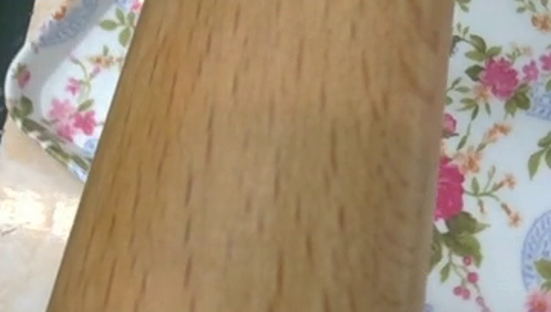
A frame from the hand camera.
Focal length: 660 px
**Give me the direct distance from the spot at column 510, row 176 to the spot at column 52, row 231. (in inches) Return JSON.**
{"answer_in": 7.4}

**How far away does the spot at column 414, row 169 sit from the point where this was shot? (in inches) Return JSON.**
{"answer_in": 3.7}

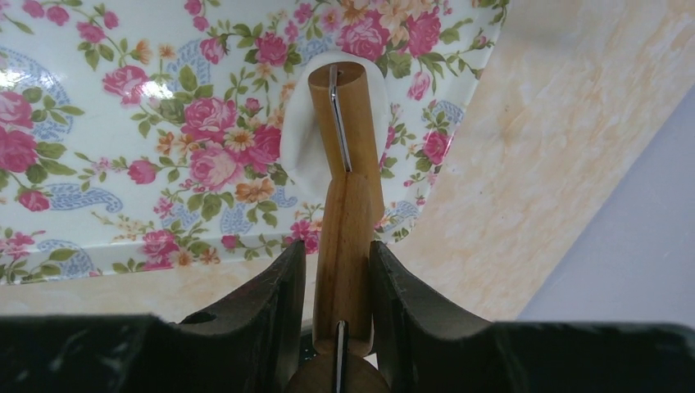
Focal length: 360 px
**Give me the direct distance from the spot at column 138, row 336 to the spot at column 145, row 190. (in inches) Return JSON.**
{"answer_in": 7.9}

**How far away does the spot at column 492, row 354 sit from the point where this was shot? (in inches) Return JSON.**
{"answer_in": 1.3}

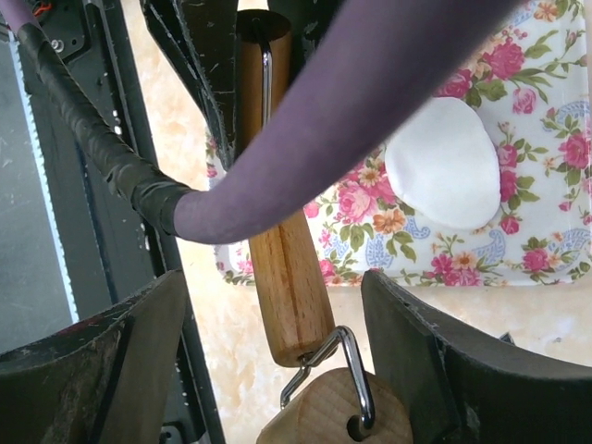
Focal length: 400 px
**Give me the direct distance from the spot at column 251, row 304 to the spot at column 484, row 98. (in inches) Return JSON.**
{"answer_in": 10.3}

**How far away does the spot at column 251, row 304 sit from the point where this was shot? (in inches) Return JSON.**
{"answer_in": 14.9}

